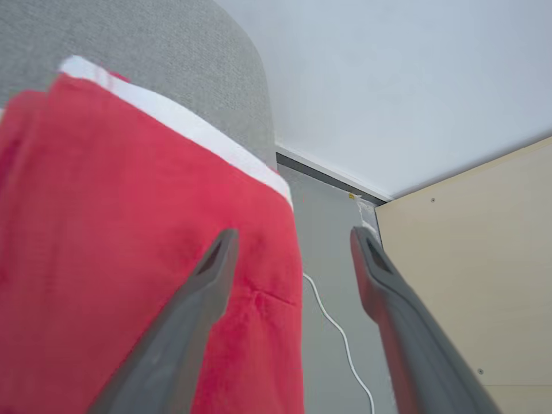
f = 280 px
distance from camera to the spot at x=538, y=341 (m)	0.556
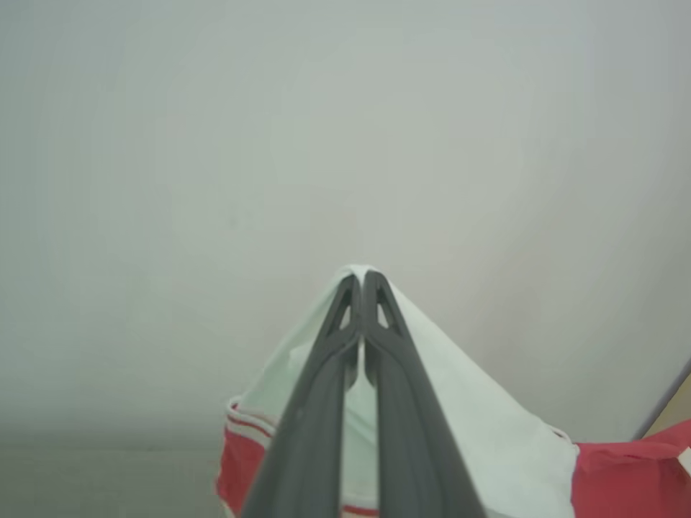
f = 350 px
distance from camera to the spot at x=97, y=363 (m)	0.464
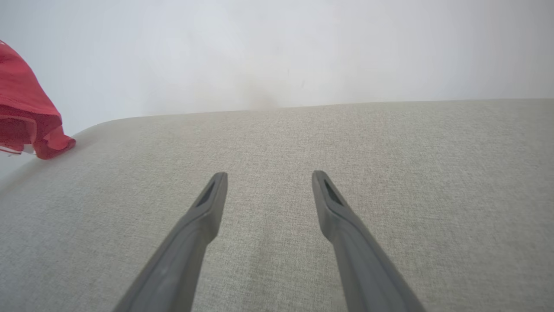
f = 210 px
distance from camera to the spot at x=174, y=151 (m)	0.291
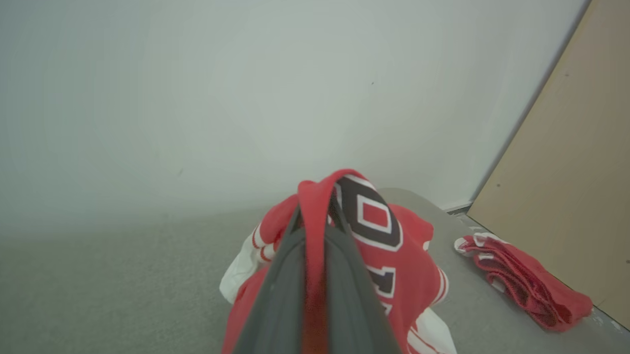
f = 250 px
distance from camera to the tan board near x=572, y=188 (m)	0.883
